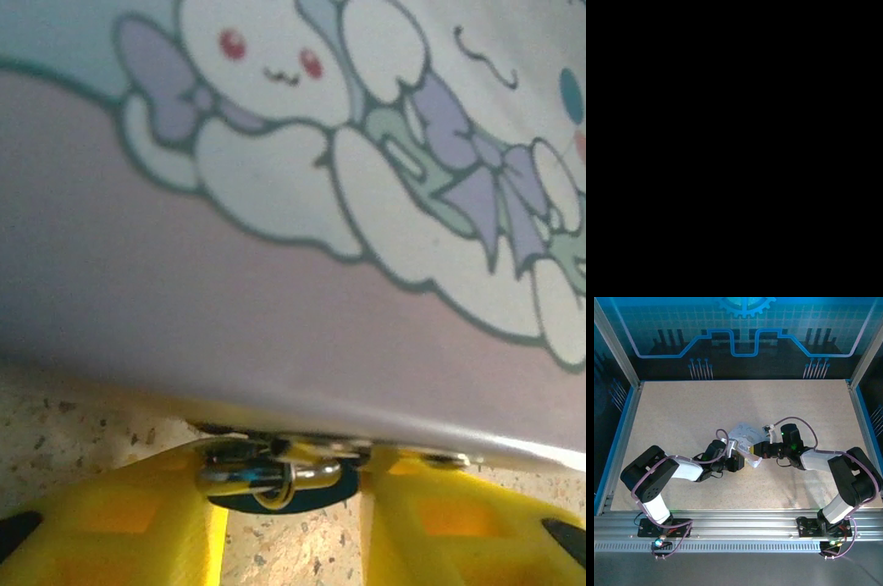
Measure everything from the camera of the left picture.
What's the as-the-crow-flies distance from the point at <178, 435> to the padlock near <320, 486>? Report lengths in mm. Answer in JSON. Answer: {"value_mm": 35}
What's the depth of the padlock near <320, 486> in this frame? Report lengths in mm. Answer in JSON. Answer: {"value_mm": 78}
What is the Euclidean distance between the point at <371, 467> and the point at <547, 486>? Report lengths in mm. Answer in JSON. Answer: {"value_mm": 123}
